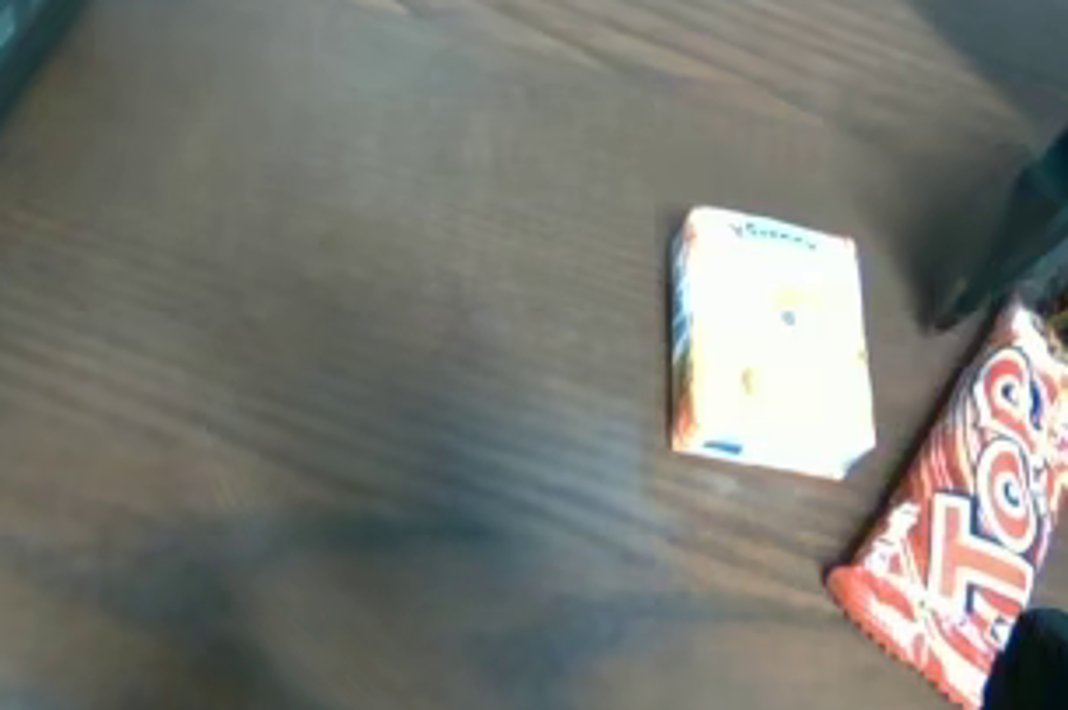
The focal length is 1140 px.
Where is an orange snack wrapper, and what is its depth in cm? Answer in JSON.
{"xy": [933, 585], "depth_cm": 30.5}
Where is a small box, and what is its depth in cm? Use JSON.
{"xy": [768, 316], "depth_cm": 32.5}
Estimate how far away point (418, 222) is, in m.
0.351
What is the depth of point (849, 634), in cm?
30.8
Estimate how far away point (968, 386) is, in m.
0.342
